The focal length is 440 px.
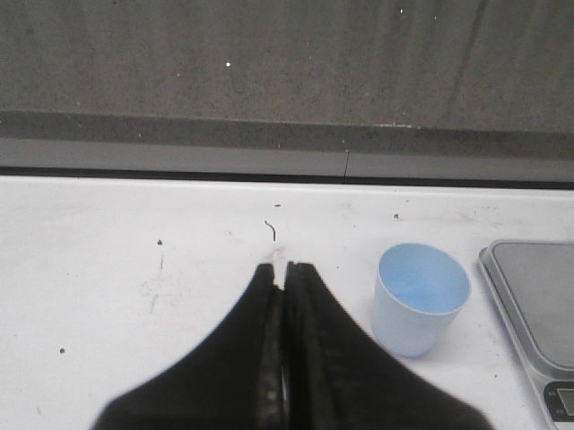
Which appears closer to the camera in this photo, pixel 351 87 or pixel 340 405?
pixel 340 405

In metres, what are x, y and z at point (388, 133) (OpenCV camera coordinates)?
(0.121, -0.073, 0.528)

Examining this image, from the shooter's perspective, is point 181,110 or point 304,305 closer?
point 304,305

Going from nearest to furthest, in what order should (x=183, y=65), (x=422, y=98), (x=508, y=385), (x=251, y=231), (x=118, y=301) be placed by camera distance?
(x=508, y=385) → (x=118, y=301) → (x=251, y=231) → (x=422, y=98) → (x=183, y=65)

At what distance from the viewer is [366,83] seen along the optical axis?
1.977 feet

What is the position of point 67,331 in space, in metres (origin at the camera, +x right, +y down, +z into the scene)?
(-0.198, 0.124, 0.400)

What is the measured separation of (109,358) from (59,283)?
107 millimetres

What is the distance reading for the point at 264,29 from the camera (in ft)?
2.429

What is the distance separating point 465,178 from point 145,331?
1.433 feet

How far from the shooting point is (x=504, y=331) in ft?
1.392

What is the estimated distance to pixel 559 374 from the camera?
1.181 ft

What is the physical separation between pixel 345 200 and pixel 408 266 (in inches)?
6.58

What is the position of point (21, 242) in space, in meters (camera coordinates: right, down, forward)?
(-0.287, 0.051, 0.479)

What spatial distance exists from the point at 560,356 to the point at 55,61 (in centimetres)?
67.3

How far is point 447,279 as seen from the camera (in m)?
0.390

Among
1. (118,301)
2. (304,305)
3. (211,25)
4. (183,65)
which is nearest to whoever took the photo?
(304,305)

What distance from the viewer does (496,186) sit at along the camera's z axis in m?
0.602

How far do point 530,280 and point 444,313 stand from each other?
0.467 ft

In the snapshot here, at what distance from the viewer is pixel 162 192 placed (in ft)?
1.814

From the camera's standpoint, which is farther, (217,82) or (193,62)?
(193,62)

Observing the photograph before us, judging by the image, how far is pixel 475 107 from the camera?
1.856ft

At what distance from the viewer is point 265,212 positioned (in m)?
0.534

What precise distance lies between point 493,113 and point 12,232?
583 millimetres
